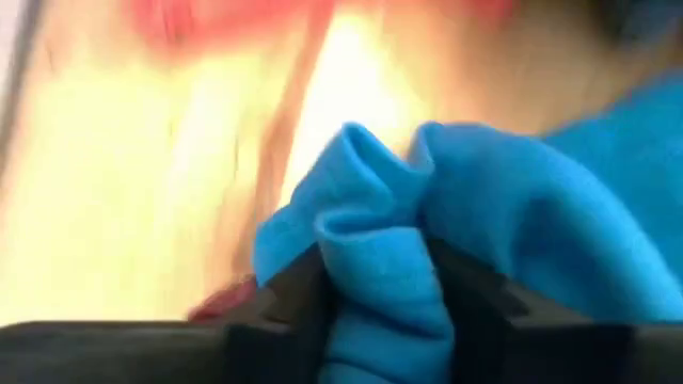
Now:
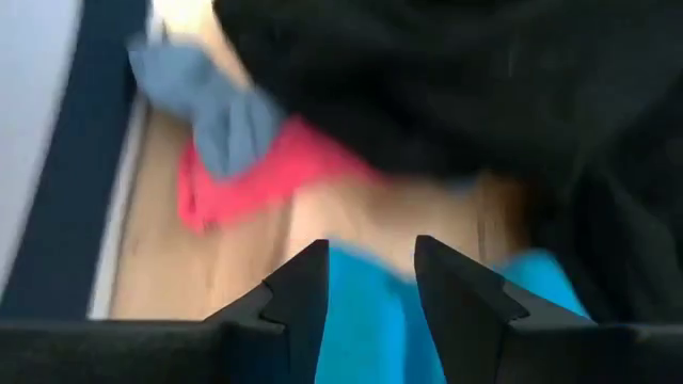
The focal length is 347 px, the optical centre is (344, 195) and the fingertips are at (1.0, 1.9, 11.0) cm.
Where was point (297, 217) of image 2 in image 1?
[326, 56]
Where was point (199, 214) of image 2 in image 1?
[159, 7]
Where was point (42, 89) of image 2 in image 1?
out of view
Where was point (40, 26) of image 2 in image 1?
out of view
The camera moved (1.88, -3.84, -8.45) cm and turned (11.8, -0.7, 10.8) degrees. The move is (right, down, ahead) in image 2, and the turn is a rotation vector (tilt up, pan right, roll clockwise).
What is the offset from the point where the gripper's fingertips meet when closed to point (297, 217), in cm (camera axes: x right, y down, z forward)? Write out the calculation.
Same point in image 1: (326, 56)
Lens distortion: small
Without the rotation = (326, 56) rotated by (-11.8, 0.7, -10.8) degrees = (313, 138)
Disparity in y = 138 − 217 = -79 px
Pixels from centre = 138 − 195 = -57 px
Depth = (focal length × move down − pixels from centre × move ahead) / disparity = (347 × (-3.84) − (-57) × (-8.45)) / (-79) = (-1332.48 − 481.65) / (-79) = -1814.13 / (-79) = 23.0 cm
Right of the camera = (x − centre x) × depth / focal length = (297 − 344) × 23.0 / 347 = -3.1 cm
Down from the camera = (y − centre y) × depth / focal length = (217 − 195) × 23.0 / 347 = 1.5 cm
Offset = (right, down, depth) − fingertips = (-3.1, 1.5, 23.0) − (1.0, 1.9, 11.0) = (-4.1, -0.4, 12.0) cm
Is that point where the fingertips would close? no
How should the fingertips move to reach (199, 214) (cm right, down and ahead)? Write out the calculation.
Same point in image 1: (159, 7)
Lens distortion: small
Without the rotation = (159, 7) rotated by (-11.8, 0.7, -10.8) degrees = (155, 125)
Disparity in y = 125 − 214 = -89 px
Pixels from centre = 125 − 195 = -70 px
Depth = (focal length × move down − pixels from centre × move ahead) / disparity = (347 × (-3.84) − (-70) × (-8.45)) / (-89) = (-1332.48 − 591.5) / (-89) = -1923.98 / (-89) = 21.6 cm
Right of the camera = (x − centre x) × depth / focal length = (199 − 344) × 21.6 / 347 = -9.0 cm
Down from the camera = (y − centre y) × depth / focal length = (214 − 195) × 21.6 / 347 = 1.2 cm
Offset = (right, down, depth) − fingertips = (-9.0, 1.2, 21.6) − (1.0, 1.9, 11.0) = (-10.0, -0.7, 10.6) cm
Is that point where the fingertips would close? no
